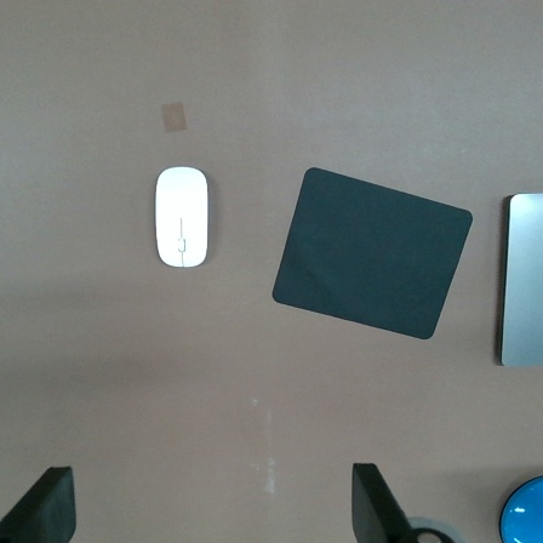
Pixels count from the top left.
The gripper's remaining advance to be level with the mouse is 14.8 inches.
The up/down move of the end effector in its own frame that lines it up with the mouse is 5.9 inches up.
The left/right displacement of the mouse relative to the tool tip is 2.3 inches left.
